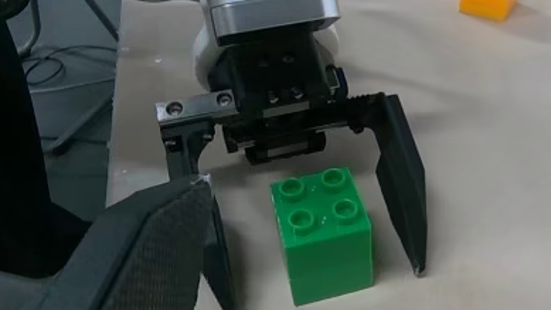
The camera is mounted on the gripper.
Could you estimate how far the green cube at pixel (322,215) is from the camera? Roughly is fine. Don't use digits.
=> Nineteen centimetres.
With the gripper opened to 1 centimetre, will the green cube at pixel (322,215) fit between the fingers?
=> No.
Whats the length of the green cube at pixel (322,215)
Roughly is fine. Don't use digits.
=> Four centimetres.
